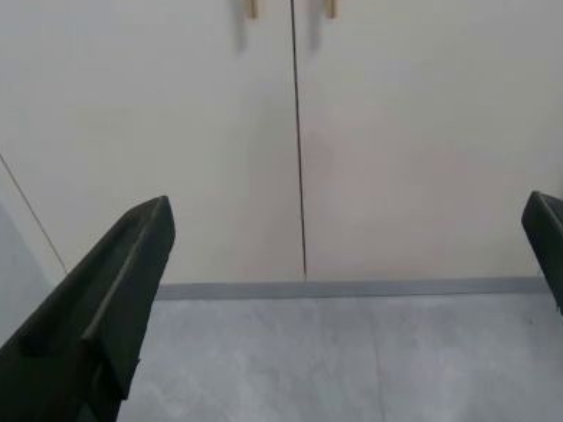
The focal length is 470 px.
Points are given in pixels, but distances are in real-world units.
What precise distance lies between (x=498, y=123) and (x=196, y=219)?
0.445 metres

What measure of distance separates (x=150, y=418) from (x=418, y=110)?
634 millimetres

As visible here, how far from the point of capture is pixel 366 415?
75.9cm

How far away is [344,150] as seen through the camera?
0.633 m

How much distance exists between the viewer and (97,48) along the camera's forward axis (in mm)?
547

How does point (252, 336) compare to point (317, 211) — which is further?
point (252, 336)

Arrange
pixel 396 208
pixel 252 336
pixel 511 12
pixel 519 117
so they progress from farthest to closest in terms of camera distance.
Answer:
pixel 252 336 > pixel 396 208 > pixel 519 117 > pixel 511 12

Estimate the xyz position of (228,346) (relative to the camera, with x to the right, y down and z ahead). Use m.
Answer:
(-0.097, 0.248, 0.865)

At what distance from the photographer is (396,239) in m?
0.744

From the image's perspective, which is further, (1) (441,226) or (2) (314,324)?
(2) (314,324)

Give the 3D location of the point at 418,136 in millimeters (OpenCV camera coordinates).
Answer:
(180, -99, 616)

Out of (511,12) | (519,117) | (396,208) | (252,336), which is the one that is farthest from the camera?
(252,336)

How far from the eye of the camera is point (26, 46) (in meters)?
0.546

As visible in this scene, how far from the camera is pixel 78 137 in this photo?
623 mm

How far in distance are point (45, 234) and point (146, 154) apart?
8.96 inches

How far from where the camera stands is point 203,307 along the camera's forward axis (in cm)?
93.0

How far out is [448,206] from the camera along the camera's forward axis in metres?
0.695

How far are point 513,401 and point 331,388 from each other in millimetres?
306

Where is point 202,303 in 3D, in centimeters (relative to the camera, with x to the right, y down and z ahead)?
(-15.5, 18.1, 93.6)

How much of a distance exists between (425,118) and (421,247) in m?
0.239

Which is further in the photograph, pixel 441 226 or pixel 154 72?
pixel 441 226

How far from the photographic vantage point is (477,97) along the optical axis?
57.6cm

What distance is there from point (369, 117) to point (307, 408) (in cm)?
48.6
